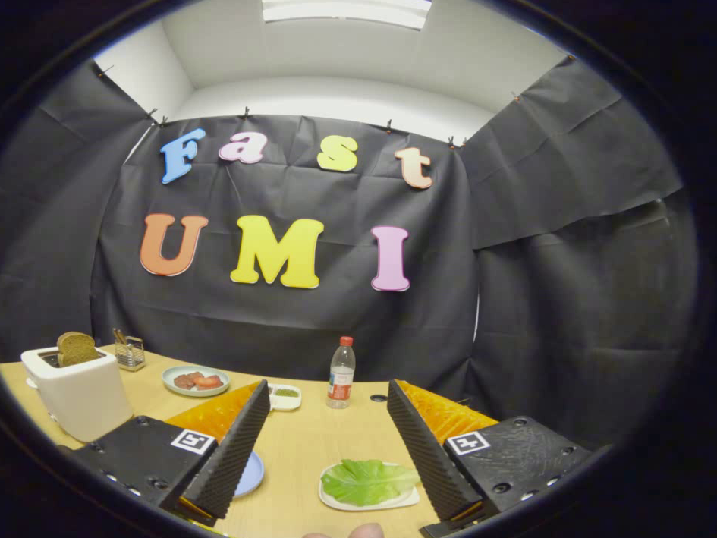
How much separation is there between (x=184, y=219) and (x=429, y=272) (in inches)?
43.36

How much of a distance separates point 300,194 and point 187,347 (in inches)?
34.80

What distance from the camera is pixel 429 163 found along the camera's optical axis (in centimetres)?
111.8

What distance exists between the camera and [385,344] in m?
0.97

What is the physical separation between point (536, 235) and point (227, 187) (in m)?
1.26

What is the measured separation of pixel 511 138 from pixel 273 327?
1350mm

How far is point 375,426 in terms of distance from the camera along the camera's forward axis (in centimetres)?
46.6

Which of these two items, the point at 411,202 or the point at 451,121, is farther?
the point at 451,121

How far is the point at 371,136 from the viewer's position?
3.574ft

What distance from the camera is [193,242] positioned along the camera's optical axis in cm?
84.3

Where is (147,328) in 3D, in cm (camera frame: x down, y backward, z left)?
(28.9, -70.8, 88.6)

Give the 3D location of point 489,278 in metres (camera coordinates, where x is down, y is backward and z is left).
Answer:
(0.042, -0.954, -0.569)

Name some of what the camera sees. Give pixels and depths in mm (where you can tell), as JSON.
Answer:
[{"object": "wooden table", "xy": [309, 452], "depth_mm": 328}, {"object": "small white dish", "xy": [285, 396], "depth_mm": 565}, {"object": "white toaster", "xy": [78, 391]}, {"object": "small white tray", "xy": [329, 501]}, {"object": "pale green plate", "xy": [195, 381], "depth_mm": 511}, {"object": "small wire holder", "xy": [129, 352]}]

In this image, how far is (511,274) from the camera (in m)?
0.83

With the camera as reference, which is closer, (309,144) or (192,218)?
(192,218)

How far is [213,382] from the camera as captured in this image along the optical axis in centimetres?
54.2

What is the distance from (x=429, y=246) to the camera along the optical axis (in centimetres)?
105.1
